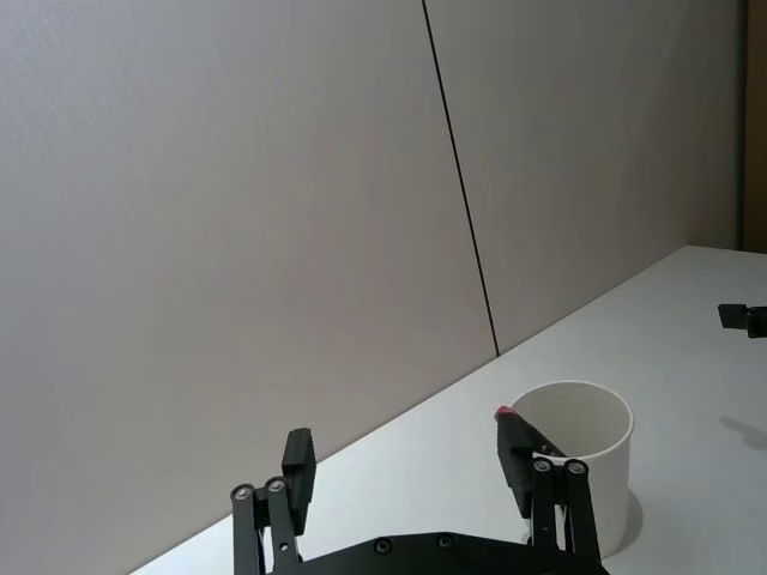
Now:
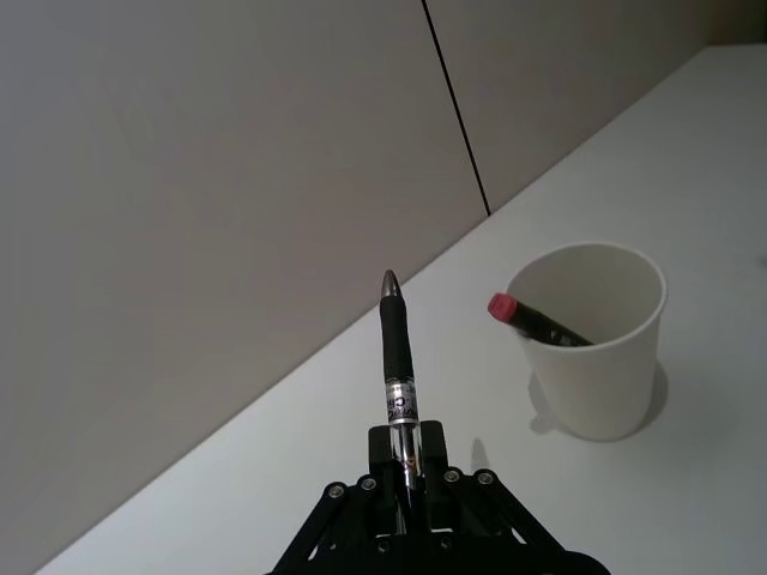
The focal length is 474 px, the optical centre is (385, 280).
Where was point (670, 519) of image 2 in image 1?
out of view
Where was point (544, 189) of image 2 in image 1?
[546, 340]
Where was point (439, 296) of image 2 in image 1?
[450, 416]
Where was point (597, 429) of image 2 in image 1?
out of view
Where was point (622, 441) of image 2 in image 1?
out of view
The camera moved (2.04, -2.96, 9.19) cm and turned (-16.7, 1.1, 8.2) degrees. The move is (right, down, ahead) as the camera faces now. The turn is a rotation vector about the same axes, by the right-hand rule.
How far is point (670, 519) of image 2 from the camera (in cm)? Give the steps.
Same point in image 1: out of view, so can't triangulate
Estimated depth ≈ 25.5 cm
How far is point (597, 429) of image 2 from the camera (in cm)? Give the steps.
Same point in image 1: out of view, so can't triangulate
Estimated depth ≈ 29.1 cm
